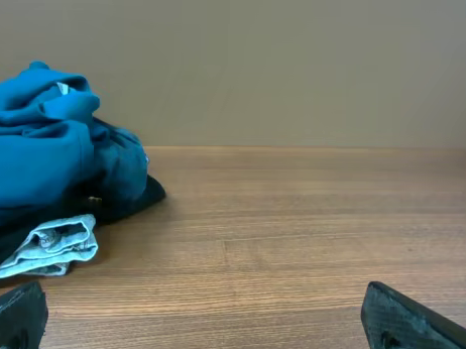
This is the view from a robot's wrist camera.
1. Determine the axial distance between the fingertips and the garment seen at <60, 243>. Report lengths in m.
0.184
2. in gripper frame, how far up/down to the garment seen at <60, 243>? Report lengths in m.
down by 0.118
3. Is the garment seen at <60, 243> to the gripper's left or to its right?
left
